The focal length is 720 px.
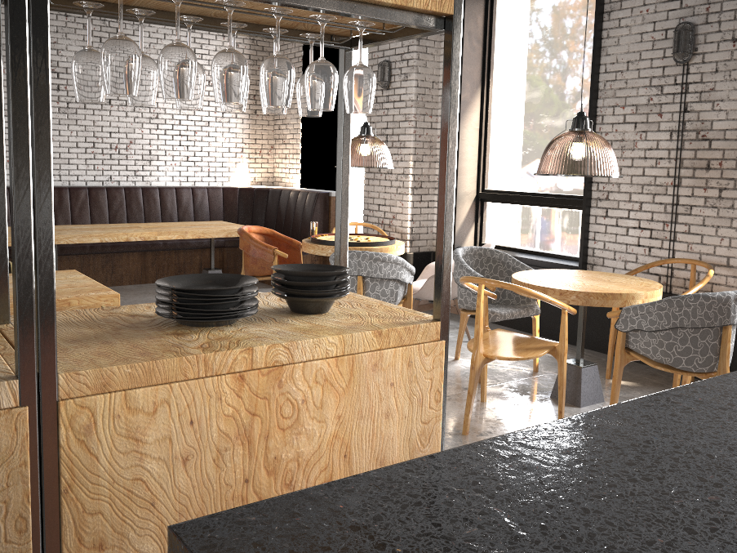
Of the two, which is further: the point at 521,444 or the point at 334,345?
the point at 334,345

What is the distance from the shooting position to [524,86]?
6980mm

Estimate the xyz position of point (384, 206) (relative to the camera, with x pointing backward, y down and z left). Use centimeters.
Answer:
(-786, -76, -17)

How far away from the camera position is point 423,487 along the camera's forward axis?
3.38 ft

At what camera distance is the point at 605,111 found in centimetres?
593

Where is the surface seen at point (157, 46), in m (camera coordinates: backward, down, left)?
(-9.27, -2.99, 2.75)

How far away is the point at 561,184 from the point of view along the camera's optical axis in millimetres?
6710

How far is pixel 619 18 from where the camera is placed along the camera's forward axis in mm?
5755

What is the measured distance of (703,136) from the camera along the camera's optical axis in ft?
17.3

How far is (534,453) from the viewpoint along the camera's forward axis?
3.82 ft

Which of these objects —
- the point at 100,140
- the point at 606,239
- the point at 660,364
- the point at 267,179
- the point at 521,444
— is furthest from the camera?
the point at 267,179

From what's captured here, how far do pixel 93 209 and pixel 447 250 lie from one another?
24.0 feet

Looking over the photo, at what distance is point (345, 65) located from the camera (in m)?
2.61

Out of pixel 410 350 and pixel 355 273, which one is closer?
pixel 410 350

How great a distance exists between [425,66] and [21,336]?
6.40 m

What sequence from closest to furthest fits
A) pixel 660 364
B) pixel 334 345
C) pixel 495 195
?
pixel 334 345
pixel 660 364
pixel 495 195

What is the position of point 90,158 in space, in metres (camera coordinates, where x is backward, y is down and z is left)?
(-8.98, -1.49, 3.51)

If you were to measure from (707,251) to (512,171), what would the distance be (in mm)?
2287

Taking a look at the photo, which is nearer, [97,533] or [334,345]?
[97,533]

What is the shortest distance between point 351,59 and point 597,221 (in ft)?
13.1

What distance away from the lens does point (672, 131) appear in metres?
5.47

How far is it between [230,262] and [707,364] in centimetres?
644

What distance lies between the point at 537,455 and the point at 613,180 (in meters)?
5.18
